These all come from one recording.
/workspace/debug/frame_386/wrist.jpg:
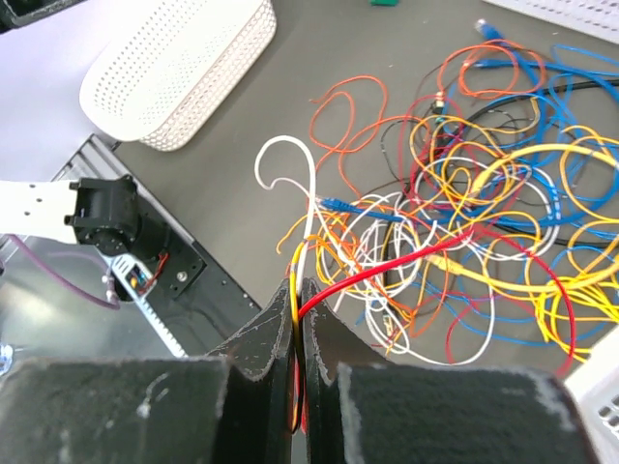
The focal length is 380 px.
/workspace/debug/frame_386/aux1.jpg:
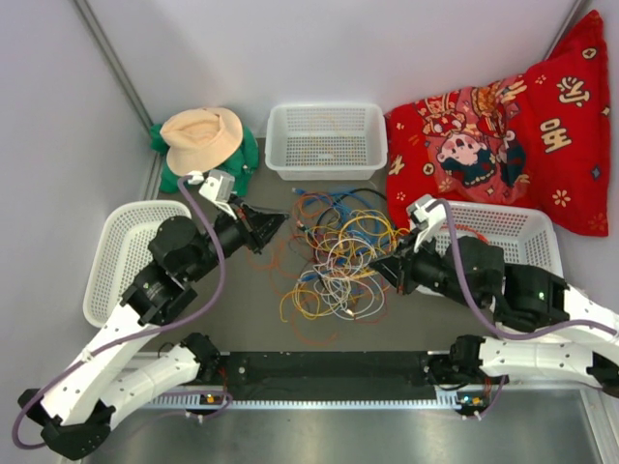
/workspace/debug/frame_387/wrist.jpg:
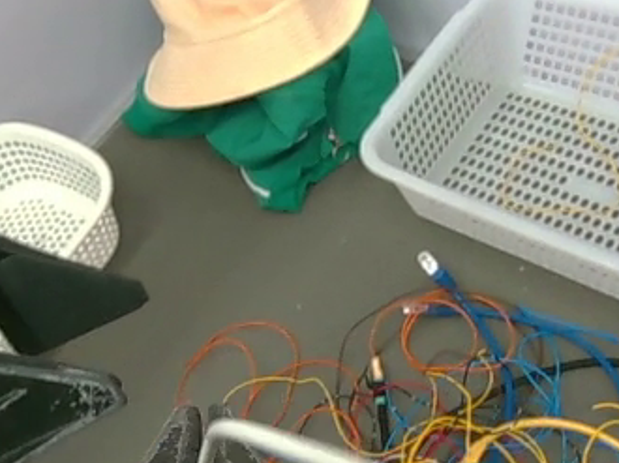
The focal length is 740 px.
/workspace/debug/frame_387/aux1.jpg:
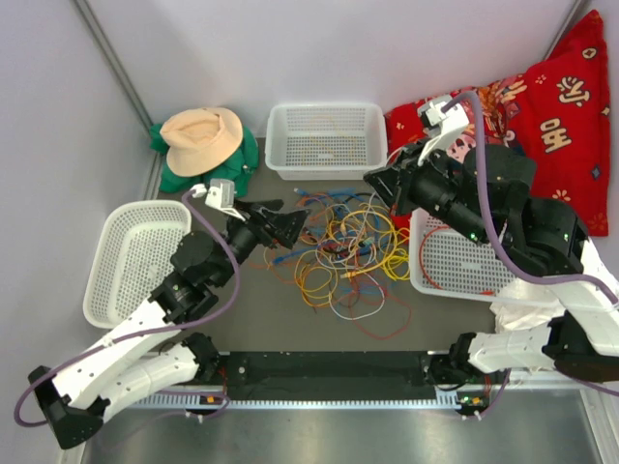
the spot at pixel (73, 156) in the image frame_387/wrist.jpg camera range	781 mm
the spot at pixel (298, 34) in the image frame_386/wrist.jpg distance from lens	626 mm
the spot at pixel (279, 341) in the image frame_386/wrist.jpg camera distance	86 mm
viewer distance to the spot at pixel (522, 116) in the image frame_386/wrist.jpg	452 mm
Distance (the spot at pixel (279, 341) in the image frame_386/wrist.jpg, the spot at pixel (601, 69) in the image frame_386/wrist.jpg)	542 mm
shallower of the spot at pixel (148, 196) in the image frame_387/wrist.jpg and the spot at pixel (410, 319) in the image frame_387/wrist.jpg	the spot at pixel (410, 319) in the image frame_387/wrist.jpg
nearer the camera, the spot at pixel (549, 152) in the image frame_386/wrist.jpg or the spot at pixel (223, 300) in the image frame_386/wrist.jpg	the spot at pixel (549, 152) in the image frame_386/wrist.jpg
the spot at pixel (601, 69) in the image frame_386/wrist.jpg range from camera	438 mm
